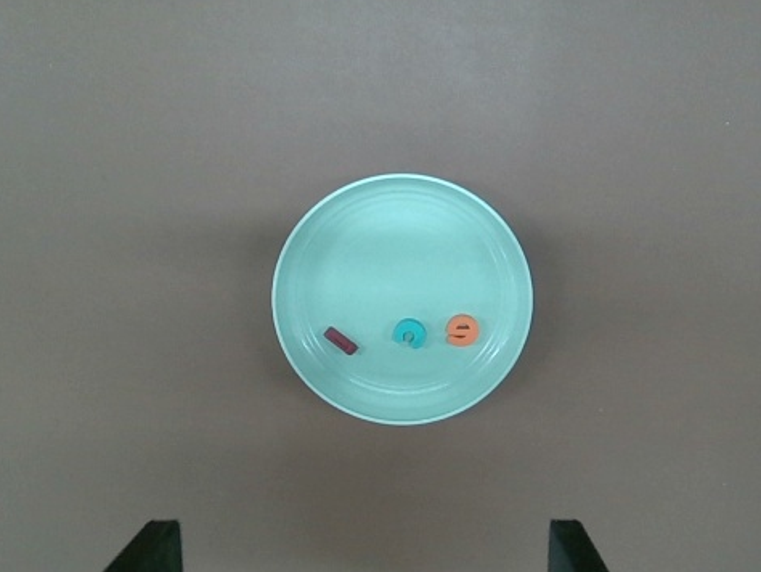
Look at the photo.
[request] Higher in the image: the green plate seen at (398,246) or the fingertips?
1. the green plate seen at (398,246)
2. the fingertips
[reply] 1.
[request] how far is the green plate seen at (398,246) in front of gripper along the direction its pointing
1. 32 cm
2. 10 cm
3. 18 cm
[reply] 1.
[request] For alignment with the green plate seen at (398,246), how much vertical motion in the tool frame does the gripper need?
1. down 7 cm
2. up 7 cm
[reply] 2.
